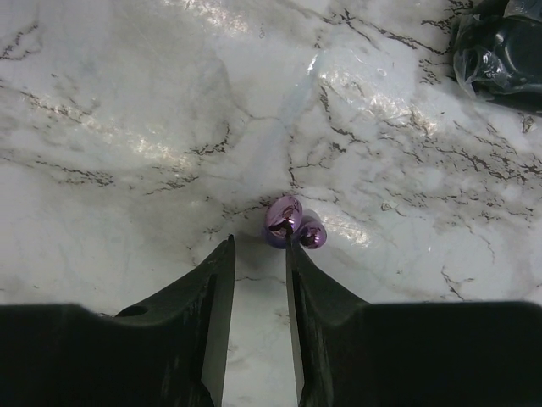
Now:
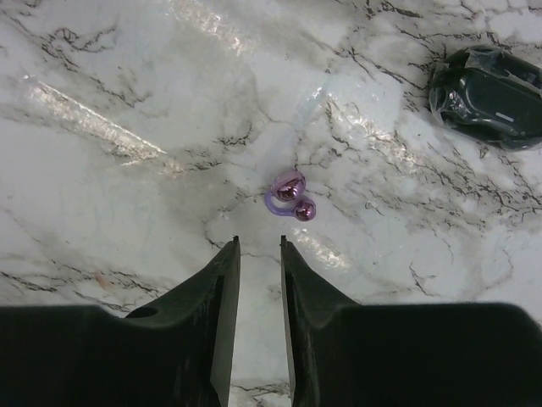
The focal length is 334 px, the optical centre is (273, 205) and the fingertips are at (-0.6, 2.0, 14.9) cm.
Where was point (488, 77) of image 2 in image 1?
[537, 26]
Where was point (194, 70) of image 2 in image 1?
[146, 66]
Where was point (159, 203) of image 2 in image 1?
[133, 233]
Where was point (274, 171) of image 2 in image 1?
[265, 180]
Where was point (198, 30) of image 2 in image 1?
[143, 13]
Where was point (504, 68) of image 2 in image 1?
out of view
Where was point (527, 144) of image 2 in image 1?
out of view
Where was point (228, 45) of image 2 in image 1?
[184, 28]
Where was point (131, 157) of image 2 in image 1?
[90, 182]
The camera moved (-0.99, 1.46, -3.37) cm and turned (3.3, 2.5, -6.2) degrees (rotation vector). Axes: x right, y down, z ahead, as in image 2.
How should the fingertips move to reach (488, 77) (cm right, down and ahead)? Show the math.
Match in image 1: (537, 26)
Lens distortion: small
Corrected for the turn = (537, 26) rotated by (-3.3, -2.5, 6.2) degrees = (523, 82)
Disparity in x = 523 - 488 = 35 px
Pixels from centre = 523 - 273 = 250 px
Depth = (focal length * move right - pixels from centre * move ahead) / disparity = (334 * (-0.99) - 250 * (-3.37)) / 35 = (-330.66 - (-842.5)) / 35 = 511.84 / 35 = 14.6 cm
Right of the camera: about 9.6 cm
Down from the camera: about -5.7 cm
Offset = (right, down, depth) - fingertips = (9.6, -5.7, 14.6) - (-0.6, 2.0, 14.9) = (10.2, -7.7, -0.3) cm
Is that point where the fingertips would close? no
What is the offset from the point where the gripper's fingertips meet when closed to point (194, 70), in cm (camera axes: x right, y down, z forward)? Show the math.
Match in image 1: (146, 66)
Lens distortion: small
Corrected for the turn = (146, 66) rotated by (-3.3, -2.5, 6.2) degrees = (147, 72)
Disparity in x = 147 - 194 = -47 px
Pixels from centre = 147 - 273 = -126 px
Depth = (focal length * move right - pixels from centre * move ahead) / disparity = (334 * (-0.99) - (-126) * (-3.37)) / (-47) = (-330.66 - 424.62) / (-47) = -755.28 / (-47) = 16.1 cm
Right of the camera = (x - centre x) * depth / focal length = (194 - 273) * 16.1 / 334 = -3.8 cm
Down from the camera = (y - centre y) * depth / focal length = (70 - 205) * 16.1 / 334 = -6.5 cm
Offset = (right, down, depth) - fingertips = (-3.8, -6.5, 16.1) - (-0.6, 2.0, 14.9) = (-3.2, -8.5, 1.2) cm
Is that point where the fingertips would close? no
